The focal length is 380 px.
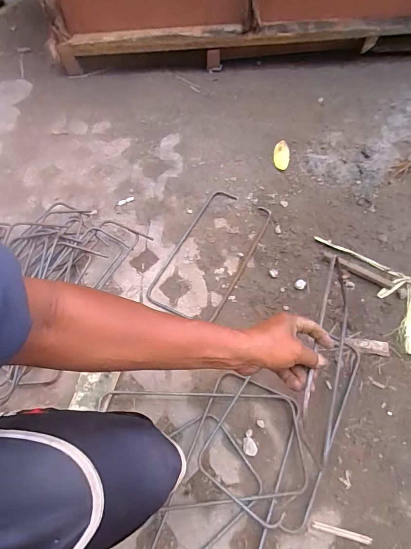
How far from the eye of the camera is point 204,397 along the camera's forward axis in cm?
69.5

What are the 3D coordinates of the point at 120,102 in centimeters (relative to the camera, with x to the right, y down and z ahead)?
(-26.8, -53.9, 117.8)

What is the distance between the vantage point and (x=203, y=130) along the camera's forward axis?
1096mm

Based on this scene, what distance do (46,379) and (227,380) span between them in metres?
0.349

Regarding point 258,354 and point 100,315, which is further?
point 258,354

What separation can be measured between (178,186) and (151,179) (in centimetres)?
8.7

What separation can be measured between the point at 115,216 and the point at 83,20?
70.7 cm

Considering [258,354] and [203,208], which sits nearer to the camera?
[258,354]

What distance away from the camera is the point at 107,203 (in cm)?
96.2

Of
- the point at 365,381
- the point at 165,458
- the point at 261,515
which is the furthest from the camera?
the point at 365,381

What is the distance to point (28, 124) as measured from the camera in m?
1.148

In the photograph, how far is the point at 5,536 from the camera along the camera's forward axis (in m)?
0.363

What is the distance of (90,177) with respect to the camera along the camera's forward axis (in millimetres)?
1023

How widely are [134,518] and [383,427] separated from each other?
45.8 centimetres

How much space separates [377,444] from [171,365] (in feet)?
1.424

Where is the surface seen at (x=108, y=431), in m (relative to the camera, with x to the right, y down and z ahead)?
(-0.112, 0.182, 0.436)

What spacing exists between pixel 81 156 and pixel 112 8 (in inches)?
17.78

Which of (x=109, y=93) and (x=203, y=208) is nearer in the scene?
(x=203, y=208)

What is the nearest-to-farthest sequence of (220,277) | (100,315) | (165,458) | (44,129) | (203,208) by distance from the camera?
(100,315) < (165,458) < (220,277) < (203,208) < (44,129)

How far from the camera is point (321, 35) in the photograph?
3.772ft

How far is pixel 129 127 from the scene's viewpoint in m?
1.140

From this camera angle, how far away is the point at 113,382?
70.0 centimetres

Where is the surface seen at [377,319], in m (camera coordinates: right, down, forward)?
(0.354, 0.093, 0.772)
